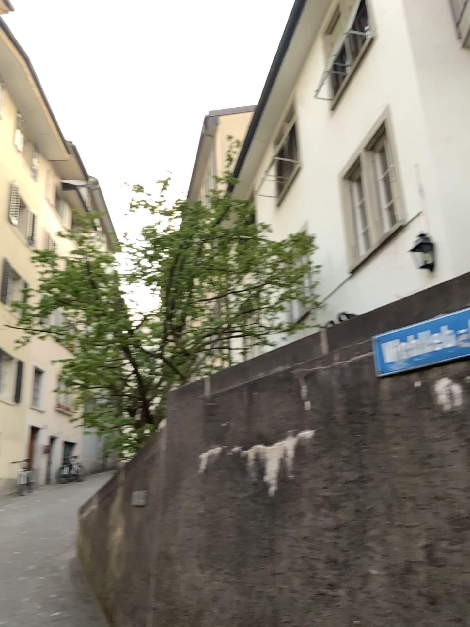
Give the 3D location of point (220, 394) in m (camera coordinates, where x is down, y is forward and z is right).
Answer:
(0.58, 3.70, -0.11)

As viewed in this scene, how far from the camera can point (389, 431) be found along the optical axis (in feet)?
8.05

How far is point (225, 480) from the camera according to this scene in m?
3.42

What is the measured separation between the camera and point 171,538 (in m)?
3.81

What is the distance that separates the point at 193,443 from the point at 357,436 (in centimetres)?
159

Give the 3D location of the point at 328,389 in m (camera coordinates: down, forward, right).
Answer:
(0.42, 2.85, 0.50)

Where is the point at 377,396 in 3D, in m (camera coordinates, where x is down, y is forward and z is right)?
(0.41, 2.56, 0.69)

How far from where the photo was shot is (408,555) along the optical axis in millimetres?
2221

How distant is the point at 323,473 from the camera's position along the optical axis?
2727 mm

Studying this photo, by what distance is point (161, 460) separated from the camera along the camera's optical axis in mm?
4227

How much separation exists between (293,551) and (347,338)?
1.15 meters

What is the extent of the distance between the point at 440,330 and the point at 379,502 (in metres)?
0.83

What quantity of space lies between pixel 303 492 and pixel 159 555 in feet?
5.49

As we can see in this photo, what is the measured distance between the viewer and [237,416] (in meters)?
3.48

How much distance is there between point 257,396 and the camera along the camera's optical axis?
11.0ft

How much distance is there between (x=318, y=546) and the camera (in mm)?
2631
